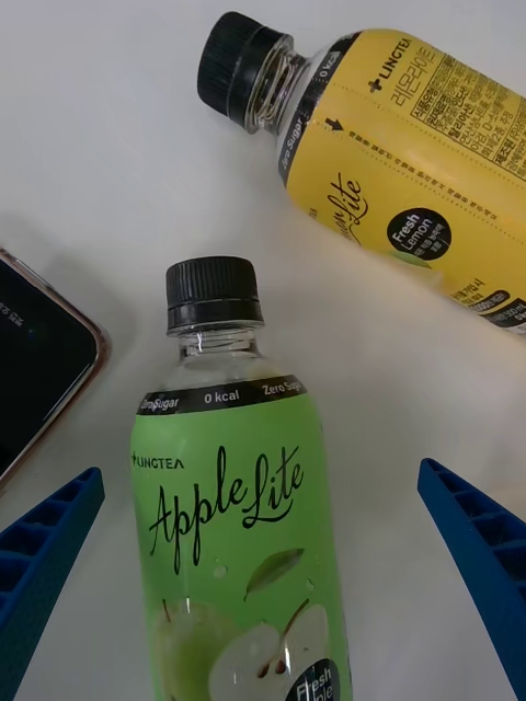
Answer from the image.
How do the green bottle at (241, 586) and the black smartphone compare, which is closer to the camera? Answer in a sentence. The green bottle is in front.
